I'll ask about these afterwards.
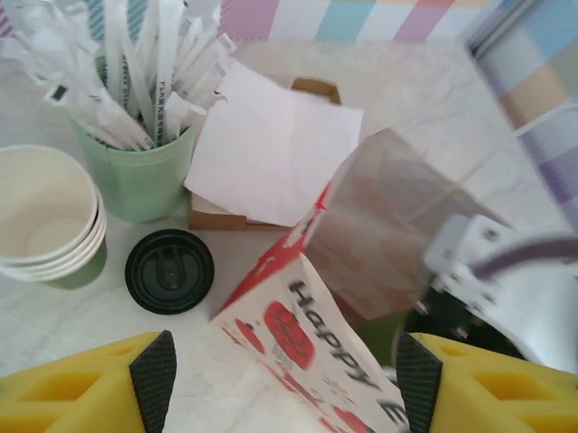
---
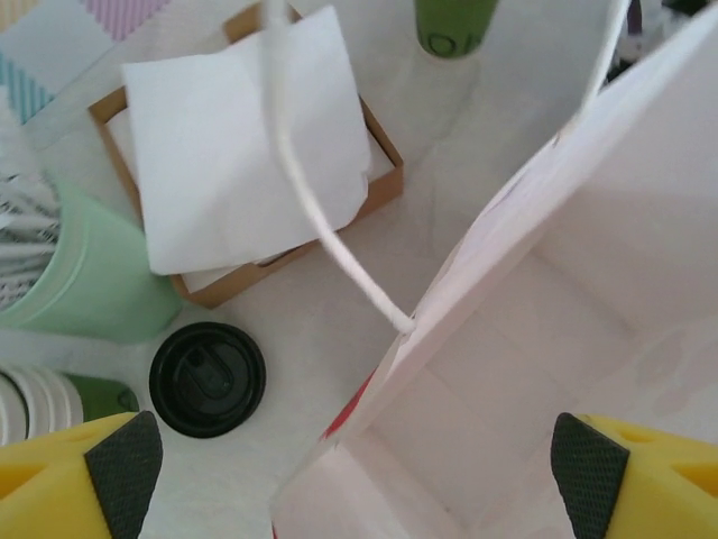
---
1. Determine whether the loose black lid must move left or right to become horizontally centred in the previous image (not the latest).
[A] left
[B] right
B
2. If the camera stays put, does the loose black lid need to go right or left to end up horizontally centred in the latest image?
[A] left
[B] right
B
